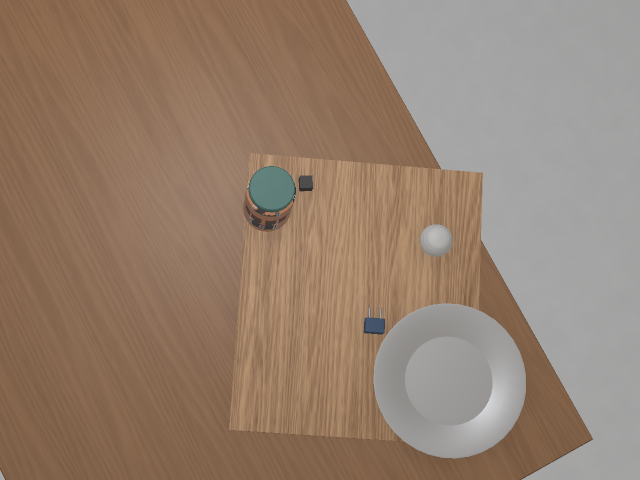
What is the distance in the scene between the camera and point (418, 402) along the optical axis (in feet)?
7.367

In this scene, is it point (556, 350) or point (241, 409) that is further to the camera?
point (556, 350)

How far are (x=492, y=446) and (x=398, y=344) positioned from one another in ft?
0.769

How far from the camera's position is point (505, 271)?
10.423ft

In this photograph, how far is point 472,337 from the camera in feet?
7.472

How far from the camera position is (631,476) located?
121.86 inches

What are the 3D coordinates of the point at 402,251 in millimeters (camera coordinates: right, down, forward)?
(145, 20, 2307)

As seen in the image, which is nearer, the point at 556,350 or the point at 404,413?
the point at 404,413

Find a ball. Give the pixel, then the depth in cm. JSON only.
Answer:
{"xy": [436, 240], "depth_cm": 225.9}

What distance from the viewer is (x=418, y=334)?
89.24 inches

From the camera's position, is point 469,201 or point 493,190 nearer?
point 469,201

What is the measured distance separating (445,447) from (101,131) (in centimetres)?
80.9

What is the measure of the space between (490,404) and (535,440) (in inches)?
3.92

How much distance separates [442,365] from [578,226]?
1.076m

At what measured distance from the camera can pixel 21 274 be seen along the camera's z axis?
223.3 cm

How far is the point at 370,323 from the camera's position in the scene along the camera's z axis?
225.3 cm

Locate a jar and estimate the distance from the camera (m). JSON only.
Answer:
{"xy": [269, 198], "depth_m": 2.155}

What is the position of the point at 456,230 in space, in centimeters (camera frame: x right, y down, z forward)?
(24.2, -1.7, 232.5)

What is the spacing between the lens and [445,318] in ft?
7.464
